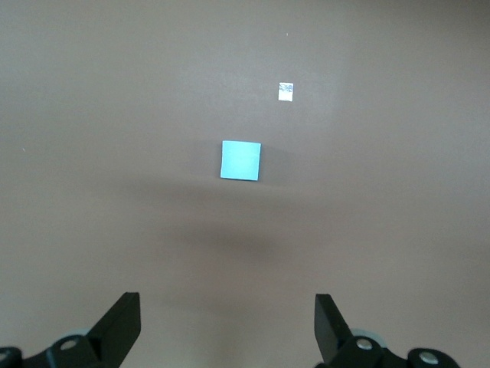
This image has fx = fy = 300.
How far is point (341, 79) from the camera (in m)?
0.51
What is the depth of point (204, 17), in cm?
49.0
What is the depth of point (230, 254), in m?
0.58
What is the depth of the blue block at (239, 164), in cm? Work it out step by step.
True size ≈ 6.2 cm
Edge pixels: (239, 178), (241, 142)
Size in pixels = √((241 − 239)² + (178 − 142)²) = 36 px
Distance from the camera = focal length × true size ÷ size in pixels = 300 × 6.2 ÷ 36 = 51.7 cm
